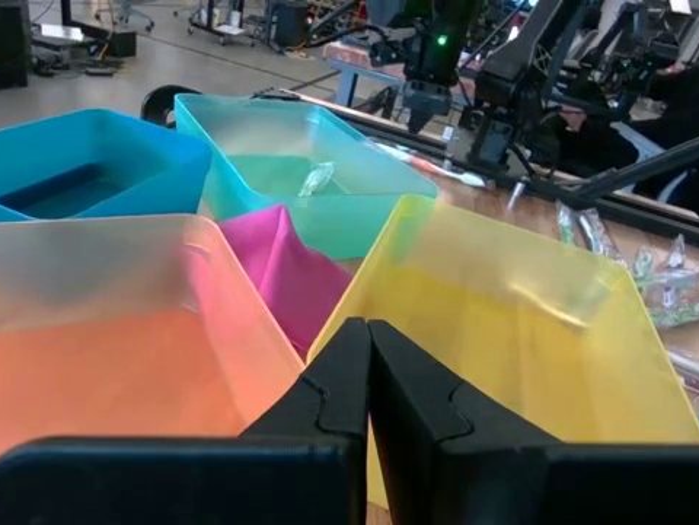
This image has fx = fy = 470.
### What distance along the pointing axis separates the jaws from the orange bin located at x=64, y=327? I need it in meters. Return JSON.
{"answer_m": 0.185}

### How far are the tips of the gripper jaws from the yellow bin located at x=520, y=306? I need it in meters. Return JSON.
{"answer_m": 0.402}

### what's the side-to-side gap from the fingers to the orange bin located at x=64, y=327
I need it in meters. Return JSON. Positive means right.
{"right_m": -0.183}

